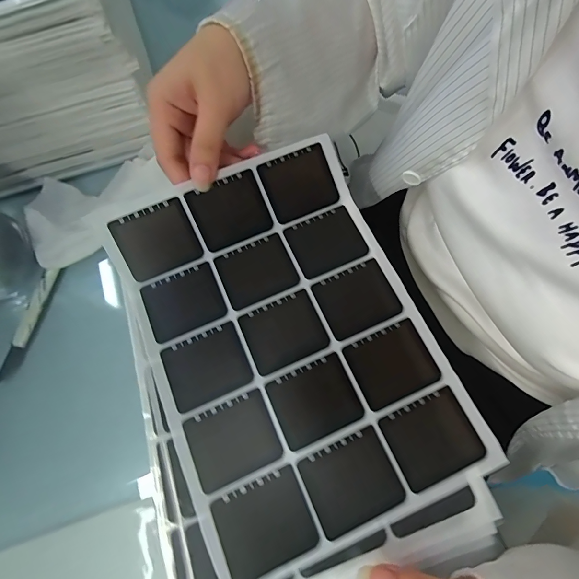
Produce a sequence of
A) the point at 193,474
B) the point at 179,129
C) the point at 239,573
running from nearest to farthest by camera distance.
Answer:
the point at 239,573 → the point at 193,474 → the point at 179,129

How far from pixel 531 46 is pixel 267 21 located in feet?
0.570

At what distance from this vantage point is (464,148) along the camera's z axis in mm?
247

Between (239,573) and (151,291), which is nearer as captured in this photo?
(239,573)

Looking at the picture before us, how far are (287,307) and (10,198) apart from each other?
0.983 ft

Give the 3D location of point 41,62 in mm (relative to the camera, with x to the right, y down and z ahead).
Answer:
(-175, -161, 266)

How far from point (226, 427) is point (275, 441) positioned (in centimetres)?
3.4

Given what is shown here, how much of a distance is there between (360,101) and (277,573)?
39.7cm

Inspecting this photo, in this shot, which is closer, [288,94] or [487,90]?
[487,90]

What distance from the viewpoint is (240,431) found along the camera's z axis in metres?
0.234

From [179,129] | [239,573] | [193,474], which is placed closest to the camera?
[239,573]

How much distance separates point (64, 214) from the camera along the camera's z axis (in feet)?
1.078

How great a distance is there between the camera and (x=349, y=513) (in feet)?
0.689

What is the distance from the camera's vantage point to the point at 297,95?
11.42 inches

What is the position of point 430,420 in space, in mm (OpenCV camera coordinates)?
(94, 87, 225)

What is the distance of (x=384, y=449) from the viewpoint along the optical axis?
0.730ft

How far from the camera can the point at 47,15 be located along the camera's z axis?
9.70 inches

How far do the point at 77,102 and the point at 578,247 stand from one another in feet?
1.238

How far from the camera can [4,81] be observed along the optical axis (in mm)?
272

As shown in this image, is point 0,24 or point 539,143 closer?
point 539,143

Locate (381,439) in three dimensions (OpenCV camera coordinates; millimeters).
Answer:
(61, 99, 225)

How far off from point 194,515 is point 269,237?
19.8 cm

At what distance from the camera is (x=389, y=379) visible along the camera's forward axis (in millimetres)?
238
